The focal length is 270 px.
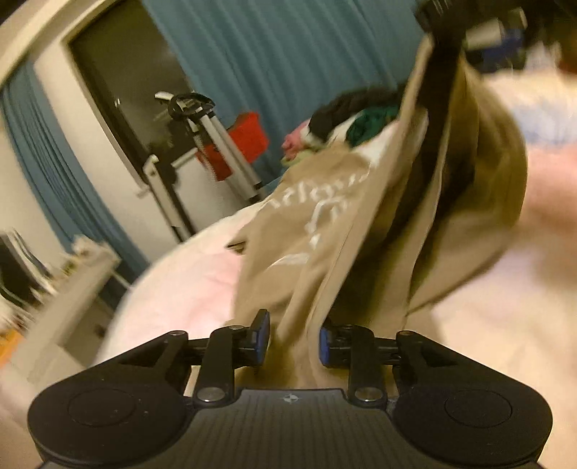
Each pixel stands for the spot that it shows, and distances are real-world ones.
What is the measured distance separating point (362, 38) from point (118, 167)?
67.79 inches

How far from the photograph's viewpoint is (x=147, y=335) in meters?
0.279

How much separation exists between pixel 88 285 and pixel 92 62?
1.555 m

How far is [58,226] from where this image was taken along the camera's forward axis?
4.389 feet

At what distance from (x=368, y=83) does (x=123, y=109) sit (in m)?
1.583

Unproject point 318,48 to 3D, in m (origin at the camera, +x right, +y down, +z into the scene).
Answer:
(0.167, -1.172, 1.246)

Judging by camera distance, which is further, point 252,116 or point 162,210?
point 162,210

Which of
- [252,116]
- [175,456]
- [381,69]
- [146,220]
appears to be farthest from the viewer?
[146,220]

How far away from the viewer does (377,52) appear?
49.13 inches

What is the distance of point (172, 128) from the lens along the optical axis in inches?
58.69

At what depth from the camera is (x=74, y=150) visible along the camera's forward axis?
4.242 feet

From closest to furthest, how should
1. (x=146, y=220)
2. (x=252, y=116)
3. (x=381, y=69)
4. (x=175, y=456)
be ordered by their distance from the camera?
(x=175, y=456) → (x=252, y=116) → (x=381, y=69) → (x=146, y=220)

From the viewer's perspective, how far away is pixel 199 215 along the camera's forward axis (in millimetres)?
1625

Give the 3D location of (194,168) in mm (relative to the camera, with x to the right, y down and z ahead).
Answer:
(-569, -496, 1510)

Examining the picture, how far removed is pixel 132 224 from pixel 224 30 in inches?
52.87

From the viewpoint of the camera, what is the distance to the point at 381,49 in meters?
1.241

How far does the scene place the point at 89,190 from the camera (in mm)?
1354

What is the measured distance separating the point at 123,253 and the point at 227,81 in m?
1.220

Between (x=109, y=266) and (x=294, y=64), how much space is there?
1578mm

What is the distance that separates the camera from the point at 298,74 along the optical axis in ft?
4.299

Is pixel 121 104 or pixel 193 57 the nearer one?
pixel 193 57

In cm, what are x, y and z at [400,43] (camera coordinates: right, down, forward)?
(71.5, -134.4, 126.1)
